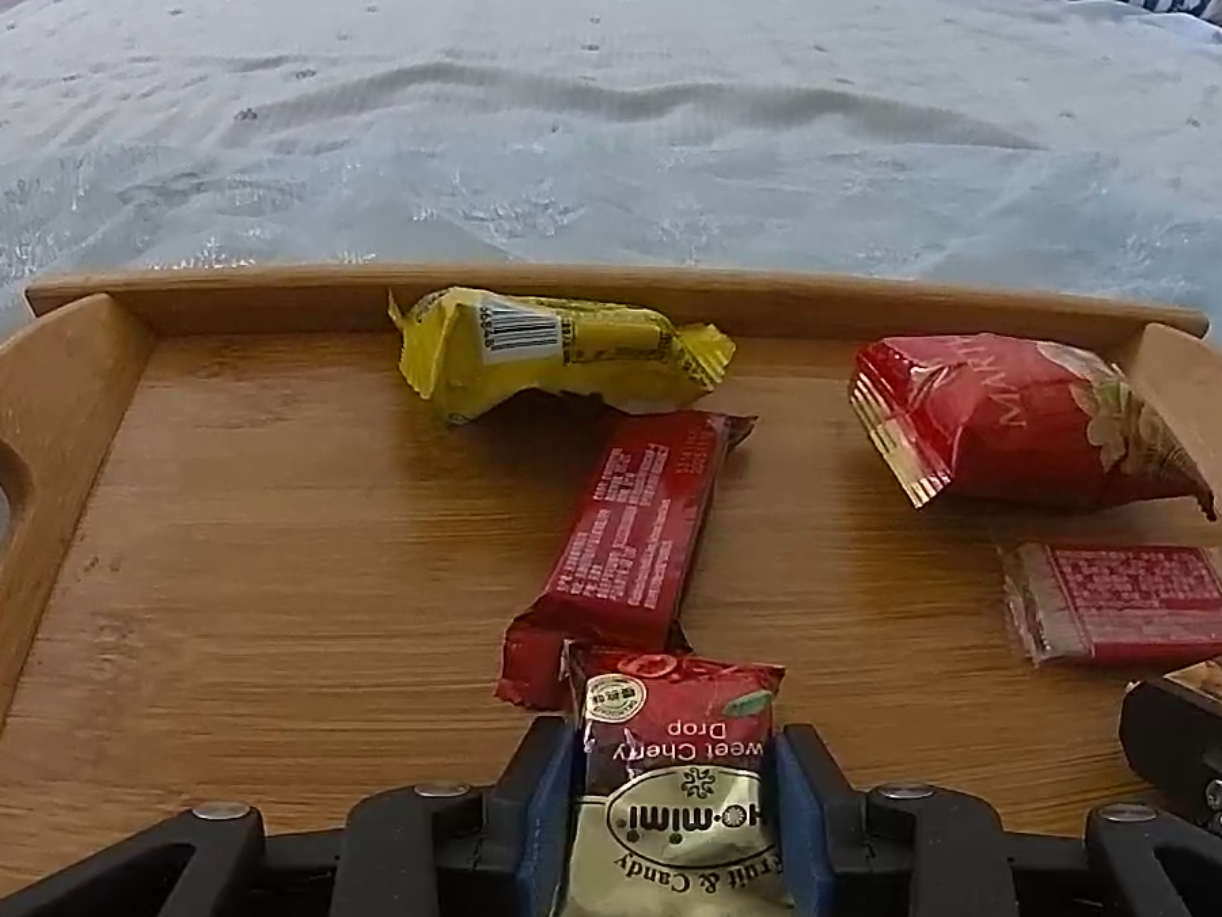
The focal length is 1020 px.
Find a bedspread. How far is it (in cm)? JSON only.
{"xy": [553, 94], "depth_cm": 45.2}
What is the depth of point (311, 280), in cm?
25.7
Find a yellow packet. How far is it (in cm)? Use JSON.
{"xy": [553, 341], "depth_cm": 21.2}
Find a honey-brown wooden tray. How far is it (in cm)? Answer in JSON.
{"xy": [50, 406], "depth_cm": 20.9}
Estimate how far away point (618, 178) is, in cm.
38.5
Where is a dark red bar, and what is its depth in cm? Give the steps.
Position in the image: (641, 529)
Endpoints: (569, 532), (683, 594)
Apparent size = √((683 - 569)² + (594 - 532)²) = 130 px
True size ≈ 2.6 cm
Distance = focal length × true size / apparent size = 1020 × 2.6 / 130 = 20.4 cm
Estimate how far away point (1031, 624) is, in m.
0.203
